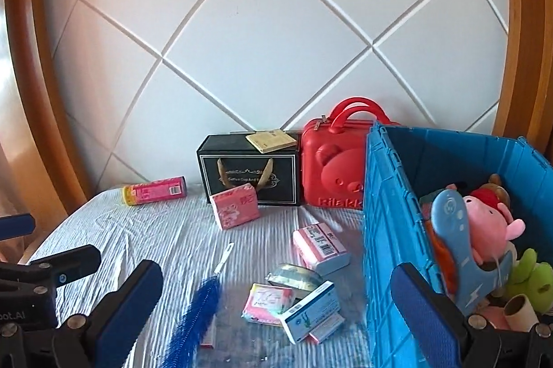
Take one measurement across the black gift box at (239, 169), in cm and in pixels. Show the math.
Physical size ≈ 27.8 cm
Endpoints: (200, 170), (300, 169)
Size in pixels = √((300 - 200)² + (170 - 169)²) = 100 px
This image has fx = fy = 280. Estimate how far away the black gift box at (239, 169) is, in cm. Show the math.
Distance from the camera = focal length · physical size / size in pixels = 280 · 27.8 / 100 = 77.8 cm
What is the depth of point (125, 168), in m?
0.941
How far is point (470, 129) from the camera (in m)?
0.735
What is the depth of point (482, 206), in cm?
31.3
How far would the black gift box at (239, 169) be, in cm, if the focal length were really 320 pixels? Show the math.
Distance from the camera = focal length · physical size / size in pixels = 320 · 27.8 / 100 = 89.0 cm
